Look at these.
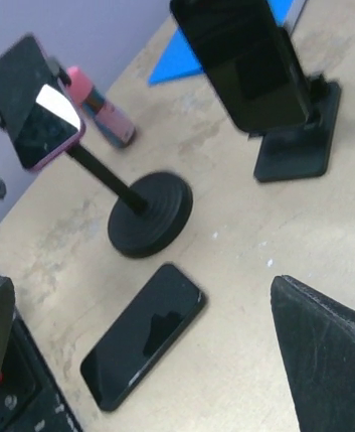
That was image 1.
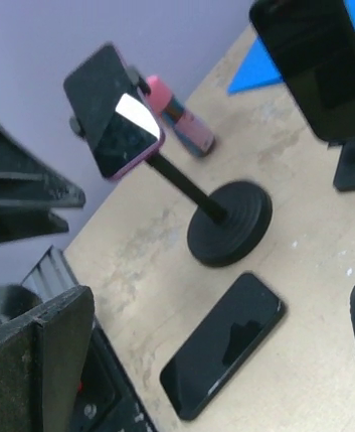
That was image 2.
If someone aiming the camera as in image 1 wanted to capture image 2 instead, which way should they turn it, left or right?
left
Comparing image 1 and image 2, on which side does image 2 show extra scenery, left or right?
left
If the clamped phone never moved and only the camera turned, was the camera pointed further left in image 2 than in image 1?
yes
